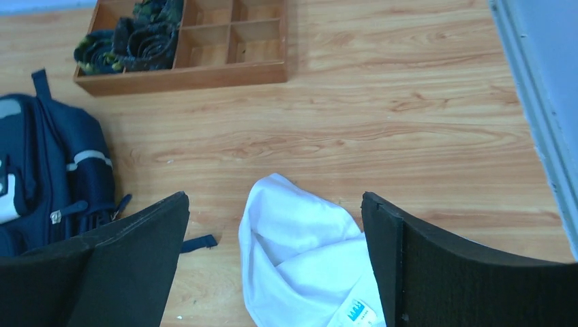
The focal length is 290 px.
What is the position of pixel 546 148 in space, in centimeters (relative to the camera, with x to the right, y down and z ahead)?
(36.5, -1.9, 40.5)

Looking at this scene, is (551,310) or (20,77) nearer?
(551,310)

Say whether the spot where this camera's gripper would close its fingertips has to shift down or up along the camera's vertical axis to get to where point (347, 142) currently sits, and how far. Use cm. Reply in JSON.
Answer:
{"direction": "up", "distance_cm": 4.8}

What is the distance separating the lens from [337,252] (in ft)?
1.147

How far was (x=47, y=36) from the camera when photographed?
0.581 metres

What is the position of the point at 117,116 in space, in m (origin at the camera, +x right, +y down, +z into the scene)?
(-0.284, -0.076, 0.489)

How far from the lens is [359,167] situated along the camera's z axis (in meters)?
0.412

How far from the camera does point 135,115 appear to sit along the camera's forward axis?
48.6 centimetres

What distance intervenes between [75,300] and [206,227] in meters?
0.346

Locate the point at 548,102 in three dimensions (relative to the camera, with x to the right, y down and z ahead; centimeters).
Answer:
(39.1, -8.9, 43.3)

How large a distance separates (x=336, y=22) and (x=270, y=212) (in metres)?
0.354

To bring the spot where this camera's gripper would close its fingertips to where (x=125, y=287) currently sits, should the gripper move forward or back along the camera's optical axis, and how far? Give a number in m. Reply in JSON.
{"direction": "back", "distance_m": 0.058}

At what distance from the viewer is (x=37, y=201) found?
0.364m

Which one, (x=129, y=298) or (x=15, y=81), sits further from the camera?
(x=15, y=81)

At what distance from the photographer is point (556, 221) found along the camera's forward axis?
0.360 meters

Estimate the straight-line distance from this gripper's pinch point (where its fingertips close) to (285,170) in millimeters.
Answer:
273

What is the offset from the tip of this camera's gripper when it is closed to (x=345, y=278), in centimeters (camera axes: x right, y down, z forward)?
(7.5, 11.7, 19.1)

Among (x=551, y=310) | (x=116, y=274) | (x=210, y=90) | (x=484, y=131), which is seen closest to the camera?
(x=551, y=310)

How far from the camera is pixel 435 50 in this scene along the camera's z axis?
1.536ft

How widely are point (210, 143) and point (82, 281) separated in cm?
39.0

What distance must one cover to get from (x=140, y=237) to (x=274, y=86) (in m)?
0.406

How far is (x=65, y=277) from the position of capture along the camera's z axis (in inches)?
2.60

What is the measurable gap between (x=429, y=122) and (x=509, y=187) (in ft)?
0.433

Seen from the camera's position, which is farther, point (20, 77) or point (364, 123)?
point (20, 77)

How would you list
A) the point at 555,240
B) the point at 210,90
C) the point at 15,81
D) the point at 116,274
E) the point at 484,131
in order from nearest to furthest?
the point at 116,274
the point at 555,240
the point at 484,131
the point at 210,90
the point at 15,81

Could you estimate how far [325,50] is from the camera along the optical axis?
1.613ft

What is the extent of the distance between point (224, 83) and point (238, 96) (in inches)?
1.26
